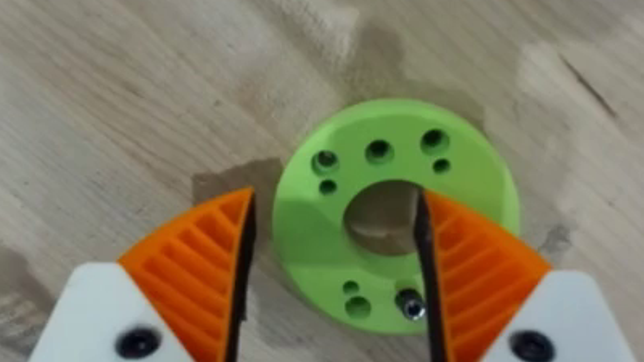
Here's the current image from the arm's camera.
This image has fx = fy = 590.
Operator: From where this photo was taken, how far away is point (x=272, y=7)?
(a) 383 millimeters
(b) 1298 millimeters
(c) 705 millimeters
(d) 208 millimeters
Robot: (d)
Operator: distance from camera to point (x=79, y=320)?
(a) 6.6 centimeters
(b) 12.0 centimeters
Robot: (b)
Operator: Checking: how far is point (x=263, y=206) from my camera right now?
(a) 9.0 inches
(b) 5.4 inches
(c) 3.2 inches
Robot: (a)
